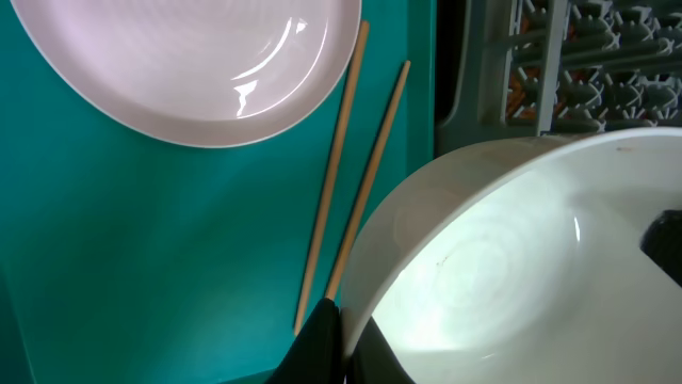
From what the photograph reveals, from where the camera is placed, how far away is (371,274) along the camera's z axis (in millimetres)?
76

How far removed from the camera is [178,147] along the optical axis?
0.223 m

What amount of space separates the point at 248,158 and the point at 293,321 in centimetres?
13.4

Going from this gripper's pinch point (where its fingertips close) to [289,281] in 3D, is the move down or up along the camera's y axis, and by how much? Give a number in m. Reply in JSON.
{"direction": "down", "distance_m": 0.034}

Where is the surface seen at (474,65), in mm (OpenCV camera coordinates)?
(90, -87, 235)

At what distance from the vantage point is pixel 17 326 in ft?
0.698

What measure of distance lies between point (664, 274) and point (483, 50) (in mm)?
170

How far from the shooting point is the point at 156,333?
0.793 feet

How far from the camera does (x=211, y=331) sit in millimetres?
255

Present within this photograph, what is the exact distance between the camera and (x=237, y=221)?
0.244m

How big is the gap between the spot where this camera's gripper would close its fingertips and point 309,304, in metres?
0.190

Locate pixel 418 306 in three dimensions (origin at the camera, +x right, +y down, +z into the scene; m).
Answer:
(0.026, 0.039, 0.120)

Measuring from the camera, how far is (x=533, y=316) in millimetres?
129

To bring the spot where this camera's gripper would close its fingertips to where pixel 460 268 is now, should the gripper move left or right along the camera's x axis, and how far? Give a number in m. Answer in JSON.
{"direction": "right", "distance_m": 0.042}

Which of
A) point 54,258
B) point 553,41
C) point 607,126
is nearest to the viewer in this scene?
point 553,41

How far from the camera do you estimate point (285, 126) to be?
22.4 cm

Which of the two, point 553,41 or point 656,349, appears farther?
point 553,41

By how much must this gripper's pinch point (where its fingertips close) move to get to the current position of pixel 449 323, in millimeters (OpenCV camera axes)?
(40, 14, 31)

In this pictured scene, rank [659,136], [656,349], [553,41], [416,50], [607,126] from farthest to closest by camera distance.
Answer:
[607,126], [416,50], [553,41], [656,349], [659,136]

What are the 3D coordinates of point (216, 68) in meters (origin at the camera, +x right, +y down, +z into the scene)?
(-0.079, -0.078, 0.218)

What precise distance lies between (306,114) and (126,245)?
14.5 centimetres

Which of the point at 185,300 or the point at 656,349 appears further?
the point at 185,300

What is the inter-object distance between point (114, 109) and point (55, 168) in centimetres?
5.4

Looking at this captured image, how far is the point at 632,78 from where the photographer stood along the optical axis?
0.318 meters

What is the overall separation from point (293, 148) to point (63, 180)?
0.463ft

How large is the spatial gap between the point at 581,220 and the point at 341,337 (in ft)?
0.305

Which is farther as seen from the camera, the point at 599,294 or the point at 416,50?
the point at 416,50
